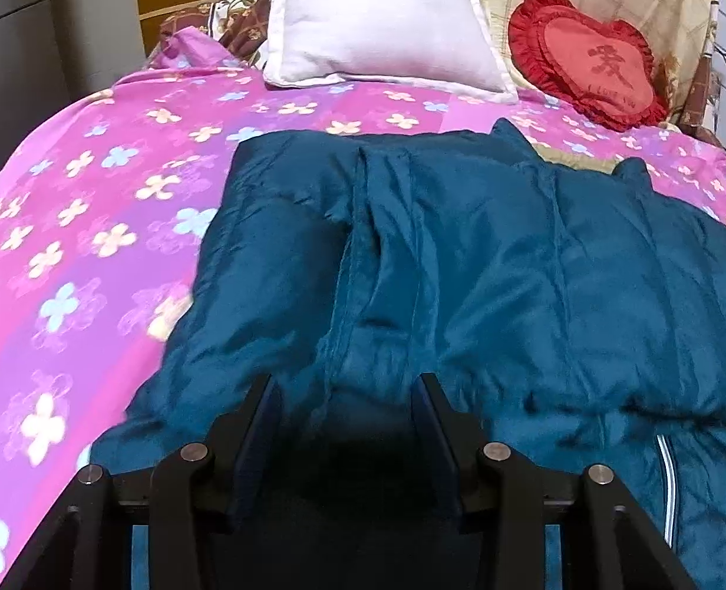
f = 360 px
Prompt: Between the point at (x=342, y=371) and the point at (x=313, y=217), which is nearer the lens?
a. the point at (x=342, y=371)
b. the point at (x=313, y=217)
Response: a

Prompt: What depth would a depth sensor at the camera report for the point at (x=82, y=363)?
a. 28.6 centimetres
b. 16.1 centimetres
Response: b

Prompt: Is it the point at (x=41, y=226) or the point at (x=327, y=524) that's farther from the camera?
a. the point at (x=41, y=226)
b. the point at (x=327, y=524)
Response: a

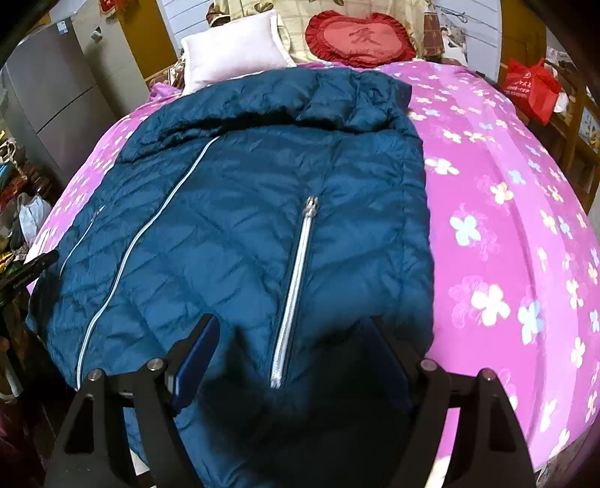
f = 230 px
Prompt: Between the point at (x=353, y=271) and the point at (x=280, y=209), which is nearer the lens?
a. the point at (x=280, y=209)
b. the point at (x=353, y=271)
Response: b

Prompt: What depth would a depth sensor at the camera report for the point at (x=201, y=432)?
a. 10.1 centimetres
b. 18.2 centimetres
c. 59.8 centimetres
d. 33.0 centimetres
Response: a

Prompt: Is it the point at (x=233, y=126) or the point at (x=239, y=301) that's farther from the camera?
a. the point at (x=233, y=126)
b. the point at (x=239, y=301)
Response: a

